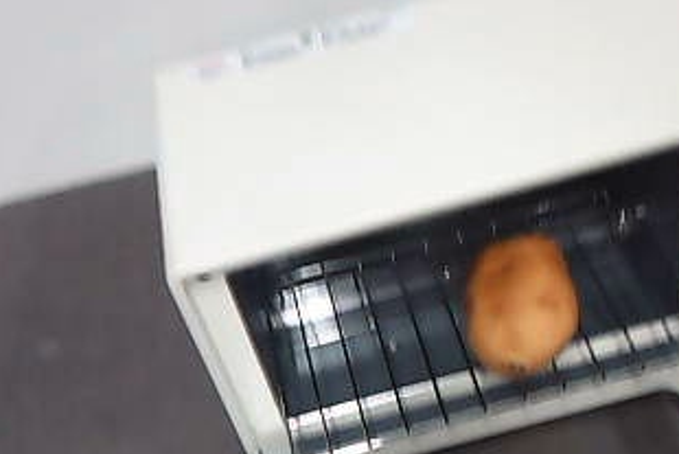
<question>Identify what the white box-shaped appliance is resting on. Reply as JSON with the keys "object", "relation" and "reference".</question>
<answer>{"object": "white box-shaped appliance", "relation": "on", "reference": "dark grey surface"}</answer>
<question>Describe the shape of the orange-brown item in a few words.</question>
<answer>Rounded, slightly lumpy oval</answer>
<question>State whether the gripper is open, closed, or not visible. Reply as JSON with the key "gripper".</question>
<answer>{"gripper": "not visible"}</answer>
<question>Judging by the image, how wide do you think the potato at pixel column 522, row 303 is (m)?</question>
<answer>Approx. 0.059 meters</answer>
